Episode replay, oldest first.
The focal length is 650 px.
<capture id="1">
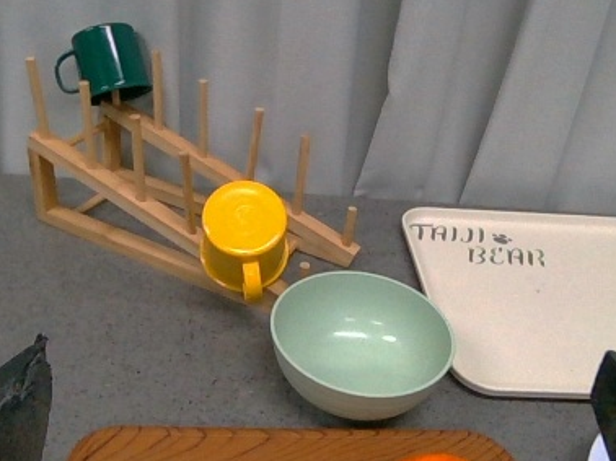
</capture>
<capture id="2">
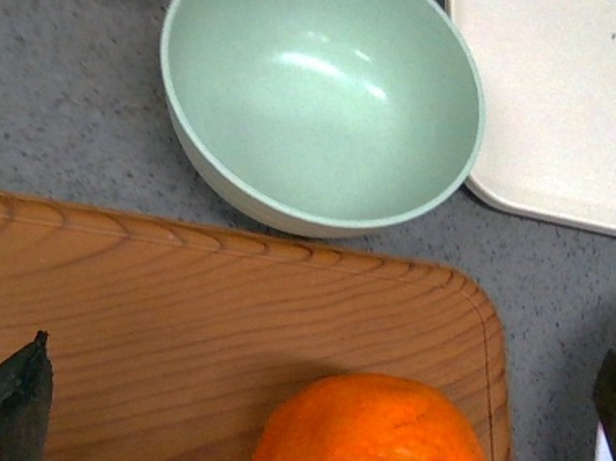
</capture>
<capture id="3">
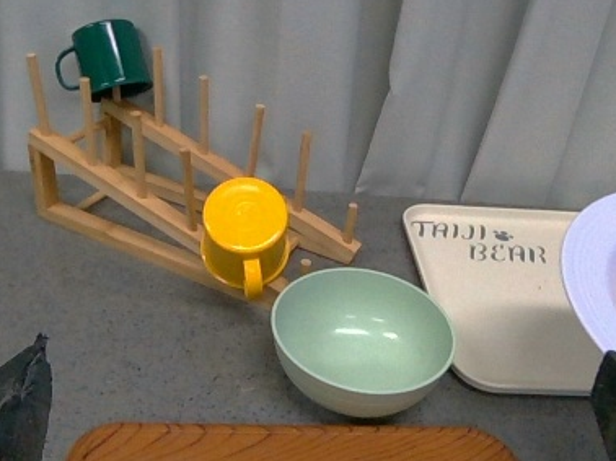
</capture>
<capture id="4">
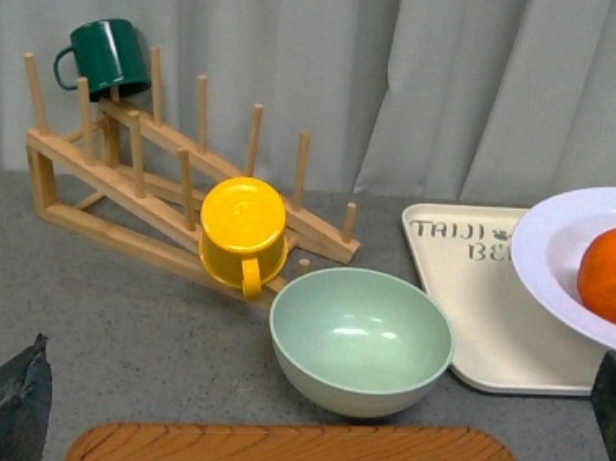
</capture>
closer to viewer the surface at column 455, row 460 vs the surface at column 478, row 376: the surface at column 455, row 460
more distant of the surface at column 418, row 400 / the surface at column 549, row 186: the surface at column 549, row 186
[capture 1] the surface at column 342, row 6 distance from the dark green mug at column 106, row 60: 24.3 cm
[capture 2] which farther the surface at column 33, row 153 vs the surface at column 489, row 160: the surface at column 489, row 160
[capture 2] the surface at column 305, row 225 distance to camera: 24.2 cm
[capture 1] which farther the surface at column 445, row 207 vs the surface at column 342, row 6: the surface at column 445, row 207
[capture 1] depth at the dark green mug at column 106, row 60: 65.0 cm
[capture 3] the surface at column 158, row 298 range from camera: 57.6 cm
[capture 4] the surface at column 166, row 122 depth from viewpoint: 71.3 cm
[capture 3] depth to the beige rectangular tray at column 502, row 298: 63.2 cm
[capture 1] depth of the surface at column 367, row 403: 43.2 cm
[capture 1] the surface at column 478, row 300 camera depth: 62.8 cm
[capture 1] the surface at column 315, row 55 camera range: 68.0 cm
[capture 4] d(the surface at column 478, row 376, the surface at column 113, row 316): 30.8 cm
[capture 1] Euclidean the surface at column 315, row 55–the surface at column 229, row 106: 11.1 cm
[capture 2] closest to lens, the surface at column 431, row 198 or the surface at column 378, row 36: the surface at column 431, row 198
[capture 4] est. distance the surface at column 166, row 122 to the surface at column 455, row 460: 46.0 cm
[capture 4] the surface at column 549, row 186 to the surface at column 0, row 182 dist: 63.5 cm
